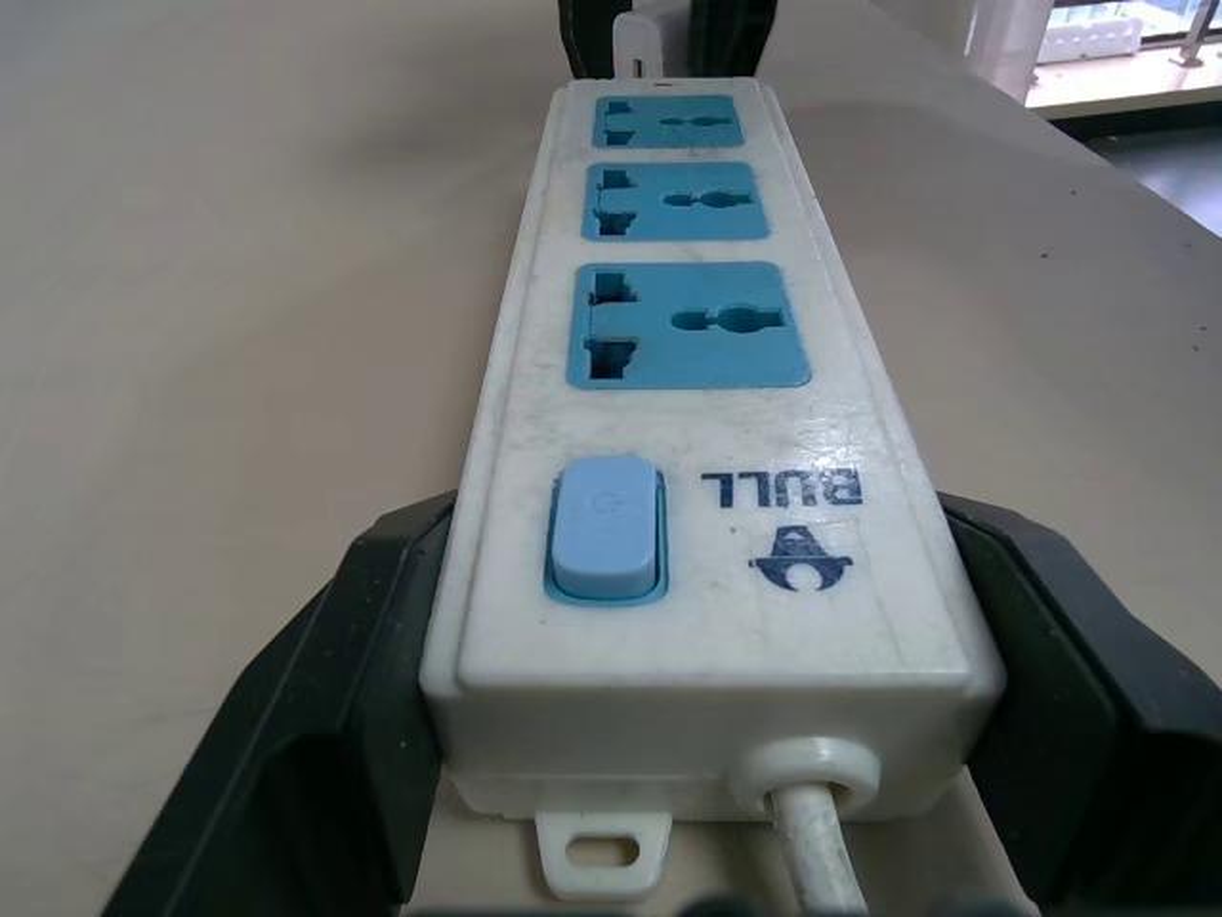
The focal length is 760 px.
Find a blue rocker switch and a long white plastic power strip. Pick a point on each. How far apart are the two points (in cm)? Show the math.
Blue rocker switch: at (604, 526), depth ≈ 7.9 cm
Long white plastic power strip: at (745, 640), depth ≈ 7.3 cm
Difference in the image plane ≈ 1.7 cm
Depth difference = 7.9 − 7.3 = 0.6 cm
Straight-line distance = √(difference in the image plane² + depth difference²) = √(1.7² + 0.6²) = 1.8 cm
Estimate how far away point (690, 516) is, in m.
0.084
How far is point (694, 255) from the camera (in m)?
0.126
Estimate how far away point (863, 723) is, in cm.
7.3
